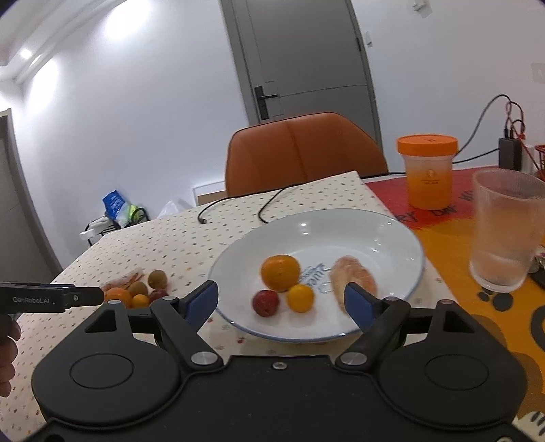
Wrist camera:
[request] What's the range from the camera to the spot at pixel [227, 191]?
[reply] approx. 24.6 inches
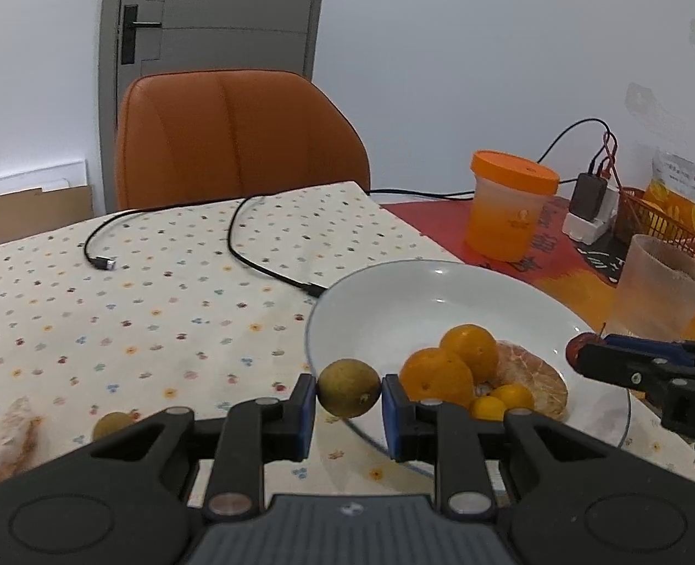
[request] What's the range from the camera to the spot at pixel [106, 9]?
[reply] approx. 40.8 inches
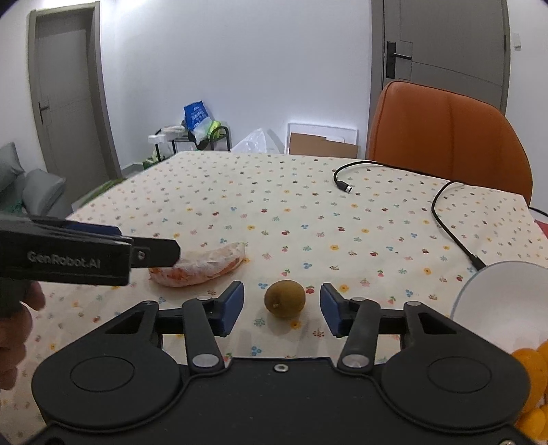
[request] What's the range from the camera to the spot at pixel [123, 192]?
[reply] approx. 14.2 inches
